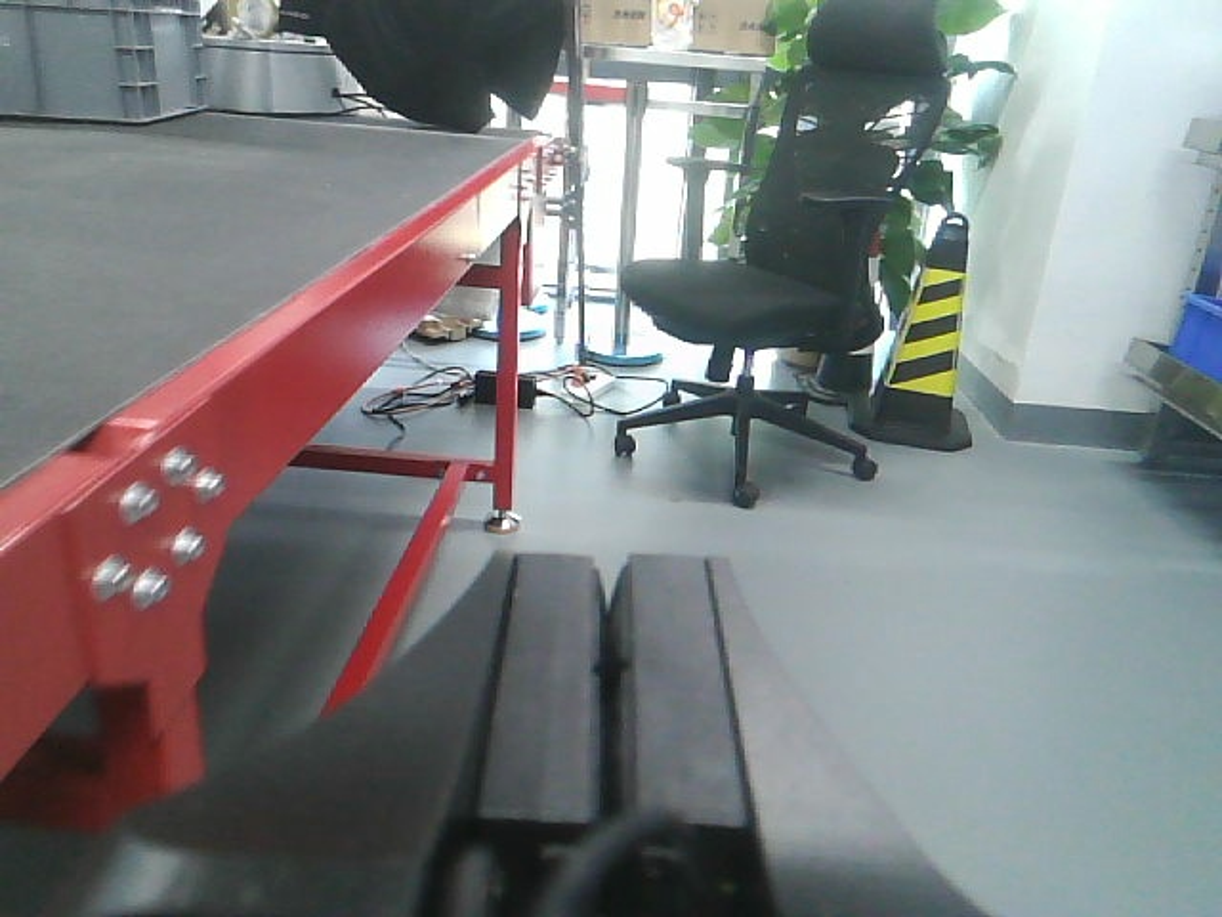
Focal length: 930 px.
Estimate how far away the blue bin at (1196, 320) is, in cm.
218.3
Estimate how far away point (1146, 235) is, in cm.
237.0
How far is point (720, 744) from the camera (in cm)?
8.5
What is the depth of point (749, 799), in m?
0.078
